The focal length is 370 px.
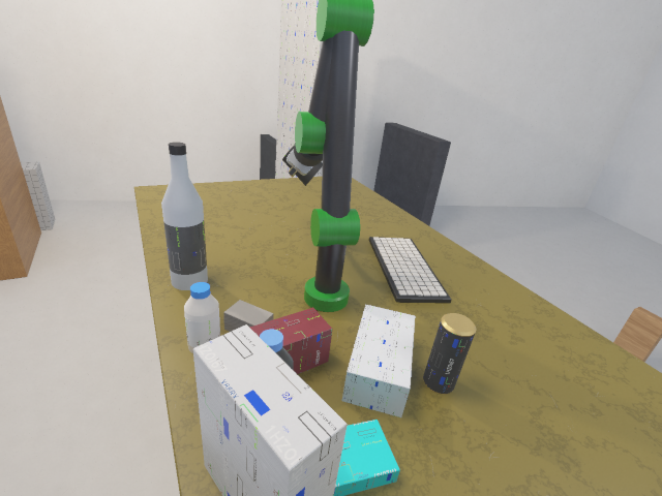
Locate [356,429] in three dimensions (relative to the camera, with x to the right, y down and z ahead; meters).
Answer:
(0.035, 0.250, 0.504)

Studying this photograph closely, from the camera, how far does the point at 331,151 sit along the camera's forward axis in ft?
2.16

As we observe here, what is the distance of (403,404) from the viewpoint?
545 mm

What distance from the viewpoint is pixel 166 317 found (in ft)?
2.30

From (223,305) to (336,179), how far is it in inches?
13.58

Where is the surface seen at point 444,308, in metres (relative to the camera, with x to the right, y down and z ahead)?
(0.254, 0.136, 0.821)

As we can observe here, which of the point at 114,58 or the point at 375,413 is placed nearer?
the point at 375,413

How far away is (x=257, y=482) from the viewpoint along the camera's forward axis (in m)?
0.33

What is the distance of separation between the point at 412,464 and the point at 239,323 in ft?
1.17

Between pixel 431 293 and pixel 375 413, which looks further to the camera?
pixel 431 293

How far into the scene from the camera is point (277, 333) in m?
0.47

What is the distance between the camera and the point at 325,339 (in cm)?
61.0

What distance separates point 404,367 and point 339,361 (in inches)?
5.18

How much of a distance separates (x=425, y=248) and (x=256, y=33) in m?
2.10

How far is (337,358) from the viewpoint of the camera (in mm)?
654

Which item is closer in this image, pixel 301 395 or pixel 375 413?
pixel 301 395

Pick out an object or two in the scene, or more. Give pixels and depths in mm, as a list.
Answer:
- box (365, 460): 467 mm
- bottle (183, 224): 709 mm

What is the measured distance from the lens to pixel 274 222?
112.3 cm
